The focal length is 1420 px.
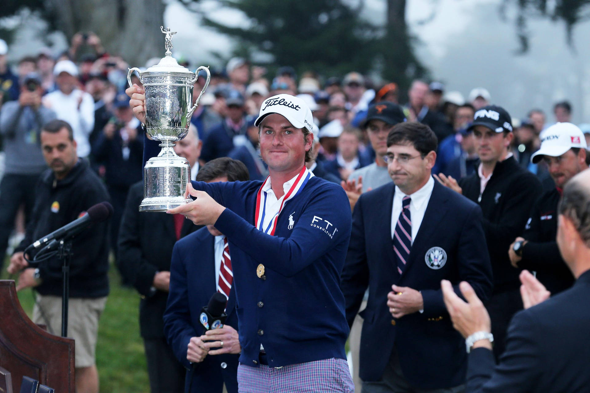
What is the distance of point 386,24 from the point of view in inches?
1668

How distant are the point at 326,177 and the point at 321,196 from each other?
4.97 m

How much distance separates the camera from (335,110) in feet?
72.3

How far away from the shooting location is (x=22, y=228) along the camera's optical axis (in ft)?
78.3

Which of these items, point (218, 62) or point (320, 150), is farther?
point (218, 62)

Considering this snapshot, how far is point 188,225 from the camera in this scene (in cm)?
1135

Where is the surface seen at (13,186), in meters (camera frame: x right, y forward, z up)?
(-3.69, 18.59, 0.13)

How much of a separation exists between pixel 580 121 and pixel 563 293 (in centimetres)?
6389

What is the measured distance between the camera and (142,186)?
11.7 meters

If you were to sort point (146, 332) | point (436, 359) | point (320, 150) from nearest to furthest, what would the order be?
point (436, 359), point (146, 332), point (320, 150)

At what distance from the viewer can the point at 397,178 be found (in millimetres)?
9820

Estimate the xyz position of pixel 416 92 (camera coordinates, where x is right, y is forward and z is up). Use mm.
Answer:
(1859, 21750, 1595)

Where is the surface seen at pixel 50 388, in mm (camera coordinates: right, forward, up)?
(-1159, 6727, -912)

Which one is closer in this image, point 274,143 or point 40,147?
point 274,143

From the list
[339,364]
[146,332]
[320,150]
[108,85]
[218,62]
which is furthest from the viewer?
[218,62]

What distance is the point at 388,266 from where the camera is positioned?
971 cm

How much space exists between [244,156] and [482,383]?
1015cm

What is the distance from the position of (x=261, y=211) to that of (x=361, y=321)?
4.36 meters

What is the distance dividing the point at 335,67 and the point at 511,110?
3133cm

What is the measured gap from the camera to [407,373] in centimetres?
935

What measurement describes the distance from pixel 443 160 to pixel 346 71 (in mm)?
21686

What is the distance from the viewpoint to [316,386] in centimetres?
702
